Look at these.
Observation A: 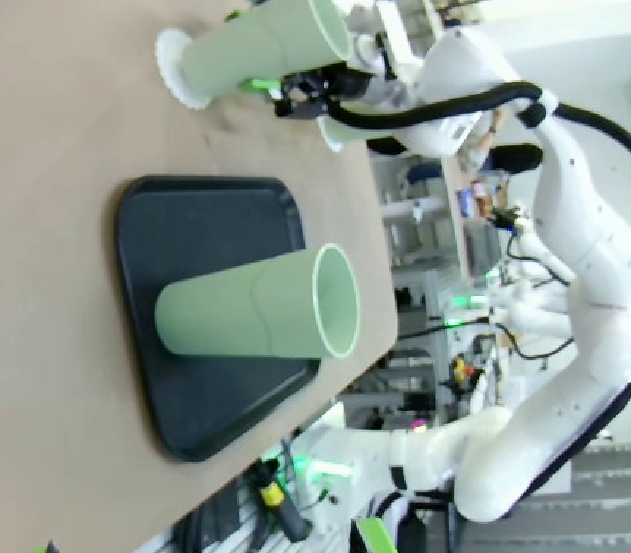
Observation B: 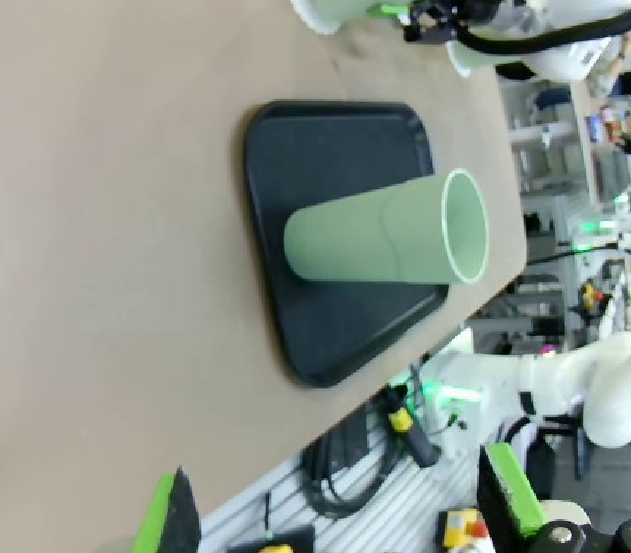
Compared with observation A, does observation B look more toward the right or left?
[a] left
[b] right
a
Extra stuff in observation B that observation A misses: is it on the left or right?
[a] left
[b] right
a
